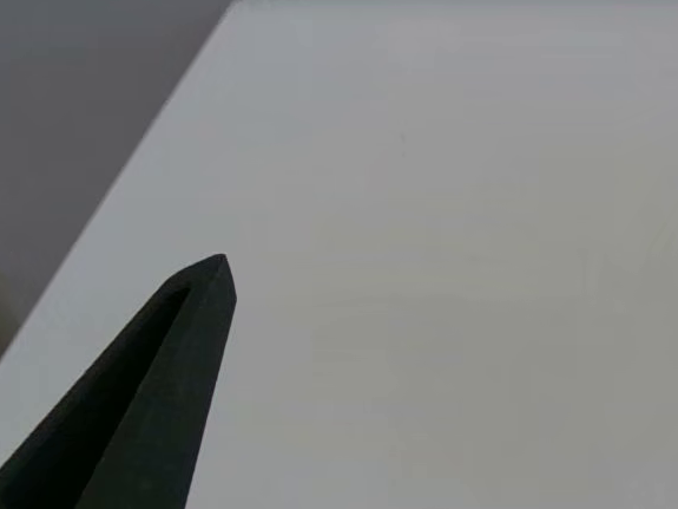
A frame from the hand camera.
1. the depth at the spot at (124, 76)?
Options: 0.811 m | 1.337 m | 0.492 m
0.811 m
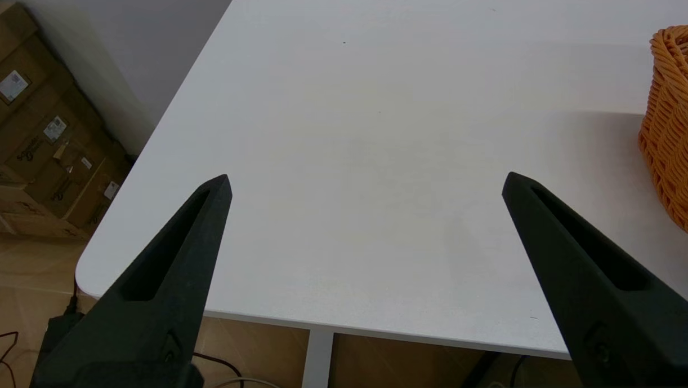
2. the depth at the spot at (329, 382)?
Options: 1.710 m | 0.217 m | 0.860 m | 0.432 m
0.860 m
